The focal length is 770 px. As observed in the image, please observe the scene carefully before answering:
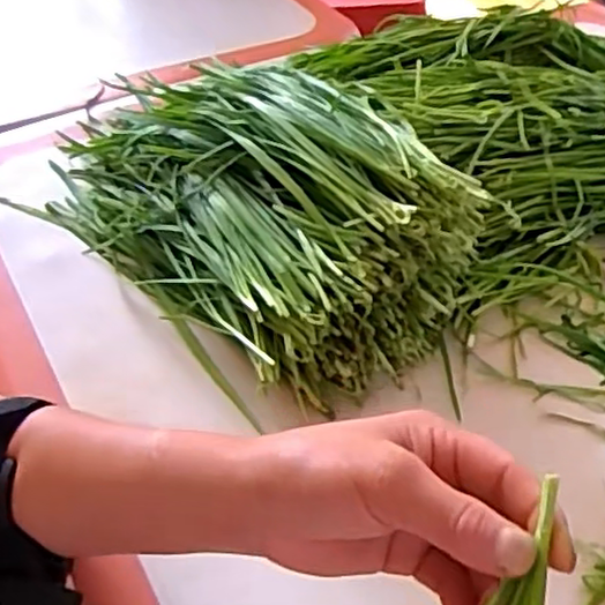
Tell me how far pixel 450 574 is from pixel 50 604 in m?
0.18

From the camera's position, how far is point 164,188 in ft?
1.88

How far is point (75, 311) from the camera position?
54.3 centimetres

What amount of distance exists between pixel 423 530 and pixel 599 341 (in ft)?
1.05

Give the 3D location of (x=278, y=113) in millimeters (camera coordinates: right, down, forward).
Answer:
(-17, -133, 538)

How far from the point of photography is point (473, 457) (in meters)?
0.30

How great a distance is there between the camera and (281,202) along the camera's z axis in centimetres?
51.2

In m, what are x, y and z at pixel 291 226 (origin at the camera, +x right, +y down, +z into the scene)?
(-0.007, -0.049, 0.496)

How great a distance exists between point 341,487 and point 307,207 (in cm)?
24.8

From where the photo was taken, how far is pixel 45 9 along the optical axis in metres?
0.94

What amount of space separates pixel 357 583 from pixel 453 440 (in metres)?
0.15

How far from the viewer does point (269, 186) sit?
0.52 meters

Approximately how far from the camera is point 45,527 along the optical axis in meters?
0.37

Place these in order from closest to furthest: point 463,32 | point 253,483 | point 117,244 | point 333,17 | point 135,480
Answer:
point 253,483, point 135,480, point 117,244, point 463,32, point 333,17

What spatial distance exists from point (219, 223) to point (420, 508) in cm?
29.2

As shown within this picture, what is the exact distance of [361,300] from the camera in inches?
18.29

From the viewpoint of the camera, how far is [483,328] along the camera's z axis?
0.55 meters

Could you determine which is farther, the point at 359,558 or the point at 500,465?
the point at 359,558

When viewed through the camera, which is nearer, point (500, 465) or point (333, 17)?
point (500, 465)

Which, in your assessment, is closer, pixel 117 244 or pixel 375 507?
pixel 375 507

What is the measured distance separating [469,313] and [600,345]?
0.319 feet

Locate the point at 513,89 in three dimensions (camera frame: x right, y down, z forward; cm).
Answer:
(17.6, -17.8, 63.4)

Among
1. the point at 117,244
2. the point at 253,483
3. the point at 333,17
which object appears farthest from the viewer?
the point at 333,17
